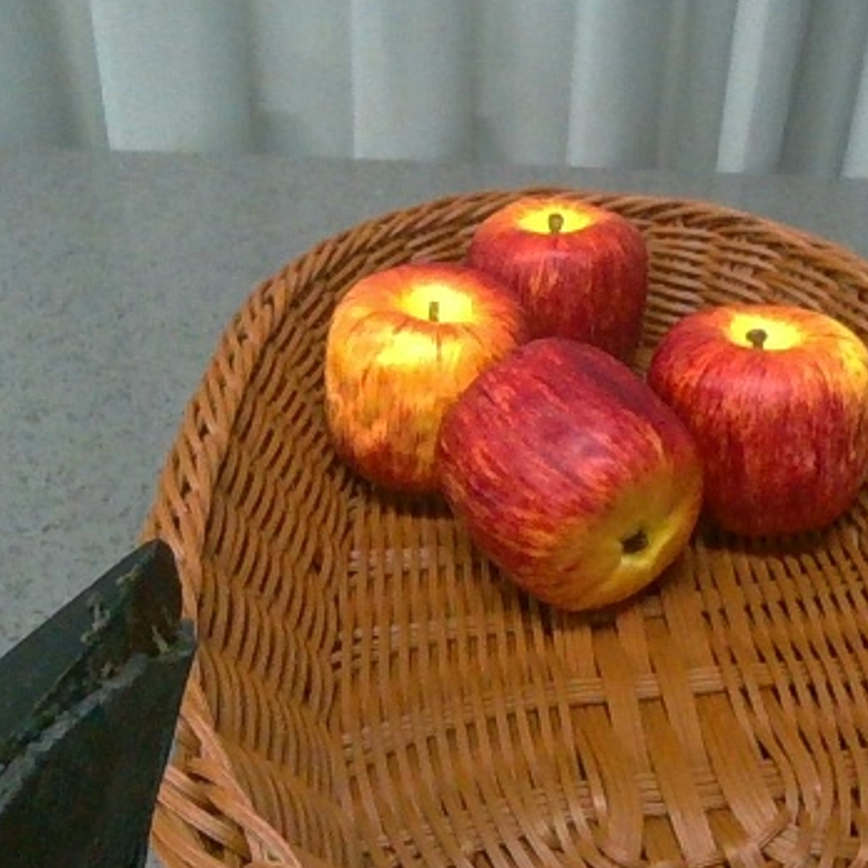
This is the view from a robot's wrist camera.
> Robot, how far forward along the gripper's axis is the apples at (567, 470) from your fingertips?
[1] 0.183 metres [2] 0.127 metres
2
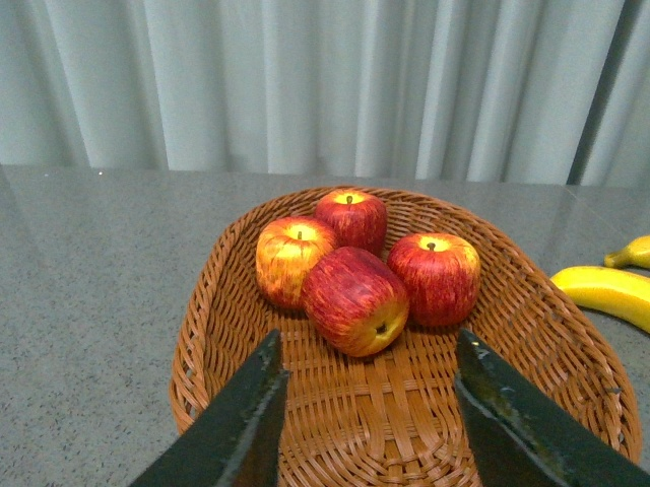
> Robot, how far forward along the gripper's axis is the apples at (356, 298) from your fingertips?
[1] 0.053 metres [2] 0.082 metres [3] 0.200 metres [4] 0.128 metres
4
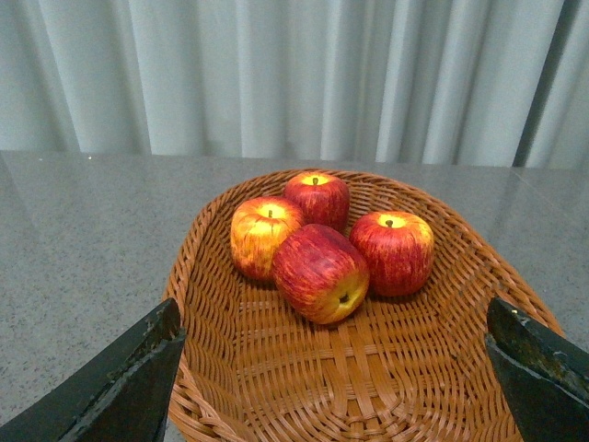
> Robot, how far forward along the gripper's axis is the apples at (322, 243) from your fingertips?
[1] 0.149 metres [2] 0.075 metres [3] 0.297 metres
1
